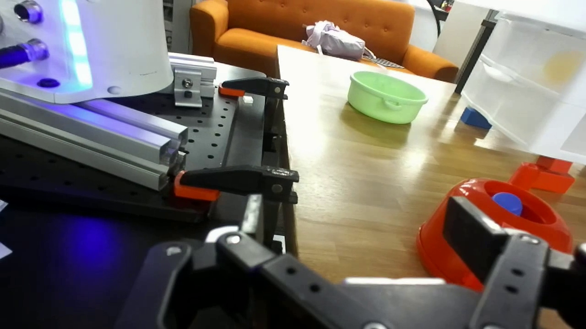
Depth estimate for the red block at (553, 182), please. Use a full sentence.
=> From the lens, the red block at (553, 182) is about 523 mm away.
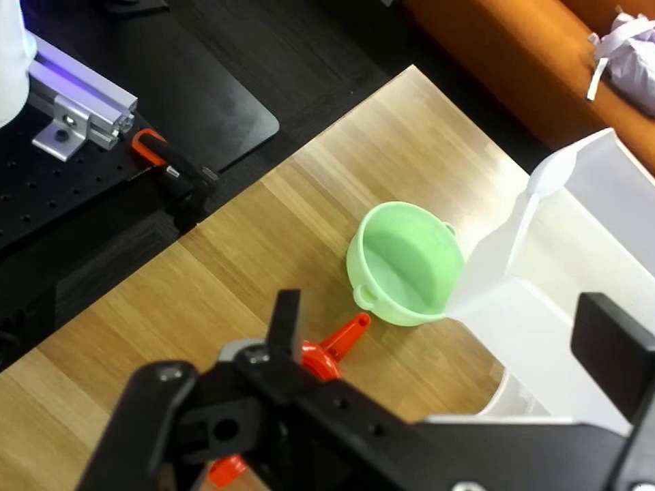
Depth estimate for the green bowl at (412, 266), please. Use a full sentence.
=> From the lens, the green bowl at (412, 266) is about 665 mm away.
